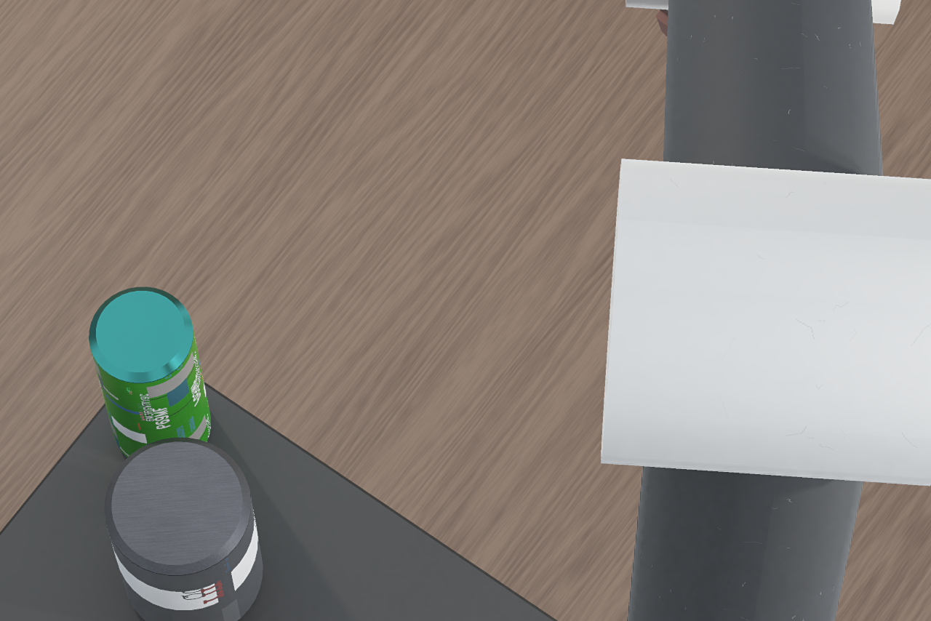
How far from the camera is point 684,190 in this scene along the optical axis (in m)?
1.208

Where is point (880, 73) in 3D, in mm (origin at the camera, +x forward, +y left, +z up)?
(2700, -325, 186)

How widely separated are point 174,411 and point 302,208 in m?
0.884

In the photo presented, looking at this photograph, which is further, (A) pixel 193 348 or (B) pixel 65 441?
(B) pixel 65 441

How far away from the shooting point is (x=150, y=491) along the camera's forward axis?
5.690 feet

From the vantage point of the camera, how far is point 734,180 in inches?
47.83

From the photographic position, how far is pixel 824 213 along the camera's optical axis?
120.1 cm

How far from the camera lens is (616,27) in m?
2.717

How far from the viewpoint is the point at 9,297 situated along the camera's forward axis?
262.8 cm

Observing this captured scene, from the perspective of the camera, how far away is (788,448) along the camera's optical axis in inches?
47.52

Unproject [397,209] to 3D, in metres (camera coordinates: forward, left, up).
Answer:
(2.656, 0.052, 0.078)

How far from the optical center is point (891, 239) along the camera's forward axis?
1.192 metres

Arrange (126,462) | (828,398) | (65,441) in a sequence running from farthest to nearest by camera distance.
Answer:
(65,441) → (126,462) → (828,398)

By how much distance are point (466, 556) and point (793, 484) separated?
1.301 meters

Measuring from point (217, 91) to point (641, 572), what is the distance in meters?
1.384

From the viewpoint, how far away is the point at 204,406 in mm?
1824

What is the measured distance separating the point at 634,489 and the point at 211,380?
12.98 inches

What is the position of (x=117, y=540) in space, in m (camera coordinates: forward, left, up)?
(1.727, 0.174, -0.115)

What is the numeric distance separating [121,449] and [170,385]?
111 mm

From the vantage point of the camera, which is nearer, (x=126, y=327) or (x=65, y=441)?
(x=126, y=327)

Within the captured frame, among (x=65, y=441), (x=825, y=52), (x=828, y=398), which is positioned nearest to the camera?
(x=828, y=398)

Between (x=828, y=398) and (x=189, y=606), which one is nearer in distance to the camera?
(x=828, y=398)
